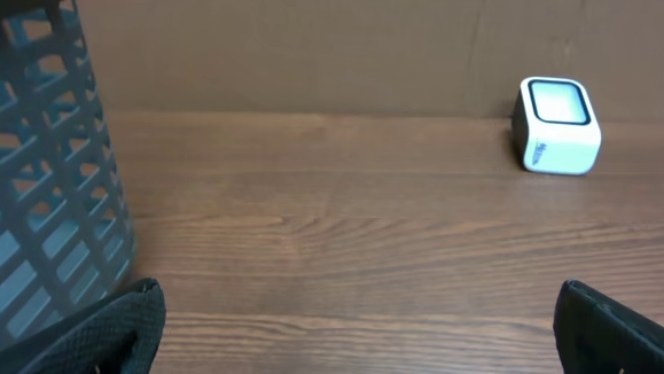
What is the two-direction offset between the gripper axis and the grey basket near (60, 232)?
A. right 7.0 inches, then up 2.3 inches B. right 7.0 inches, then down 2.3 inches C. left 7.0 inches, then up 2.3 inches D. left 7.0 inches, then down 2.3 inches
D.
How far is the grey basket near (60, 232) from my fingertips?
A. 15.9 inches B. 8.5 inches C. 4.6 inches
B.
